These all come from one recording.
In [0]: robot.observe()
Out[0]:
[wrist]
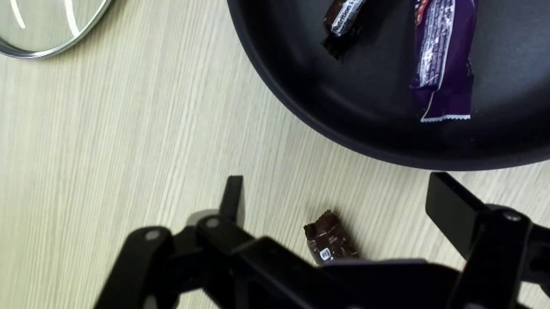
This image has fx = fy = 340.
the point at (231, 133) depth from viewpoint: 12 inches.
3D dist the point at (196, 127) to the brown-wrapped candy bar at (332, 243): 6 inches.
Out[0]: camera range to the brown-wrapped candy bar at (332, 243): 10 inches.
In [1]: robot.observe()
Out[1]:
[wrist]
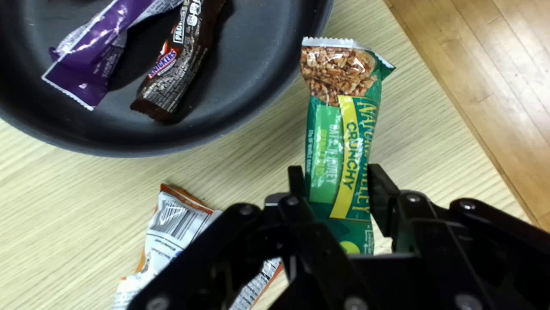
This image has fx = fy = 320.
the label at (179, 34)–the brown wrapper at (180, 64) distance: 1 inch.
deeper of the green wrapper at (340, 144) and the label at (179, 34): The label.
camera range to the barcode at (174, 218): 9 inches.
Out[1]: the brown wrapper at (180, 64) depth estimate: 9 inches.
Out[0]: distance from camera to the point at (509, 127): 9 inches.
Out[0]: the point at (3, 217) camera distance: 16 inches.
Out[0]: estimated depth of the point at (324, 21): 9 inches.
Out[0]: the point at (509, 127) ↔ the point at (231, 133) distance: 8 inches.
